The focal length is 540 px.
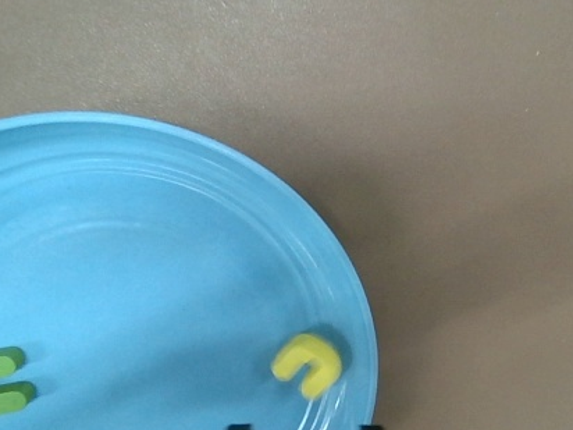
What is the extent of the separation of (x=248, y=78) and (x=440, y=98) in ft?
0.25

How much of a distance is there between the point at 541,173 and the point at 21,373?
0.22 metres

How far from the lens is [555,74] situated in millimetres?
217

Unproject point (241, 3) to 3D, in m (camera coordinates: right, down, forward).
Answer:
(-0.016, -0.076, 0.201)

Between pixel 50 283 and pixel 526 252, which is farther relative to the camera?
pixel 526 252

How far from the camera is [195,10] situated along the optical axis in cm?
20.0

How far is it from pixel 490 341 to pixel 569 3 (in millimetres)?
147

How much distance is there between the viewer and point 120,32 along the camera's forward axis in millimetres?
199

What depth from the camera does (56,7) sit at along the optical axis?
0.20 meters

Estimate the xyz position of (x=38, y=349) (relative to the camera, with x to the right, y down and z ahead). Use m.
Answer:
(-0.093, 0.051, 0.208)

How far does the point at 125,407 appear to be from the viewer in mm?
216

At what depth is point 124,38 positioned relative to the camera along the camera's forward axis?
199 mm

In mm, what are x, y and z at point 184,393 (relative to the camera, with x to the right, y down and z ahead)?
(-41, 72, 217)

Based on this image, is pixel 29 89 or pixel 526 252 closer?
pixel 29 89

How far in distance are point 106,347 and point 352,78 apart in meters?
0.14

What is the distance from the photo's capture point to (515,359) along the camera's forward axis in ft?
0.78

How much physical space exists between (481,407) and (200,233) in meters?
0.15

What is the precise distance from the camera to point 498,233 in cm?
22.7

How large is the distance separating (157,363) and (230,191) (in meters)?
0.07

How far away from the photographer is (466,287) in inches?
9.03
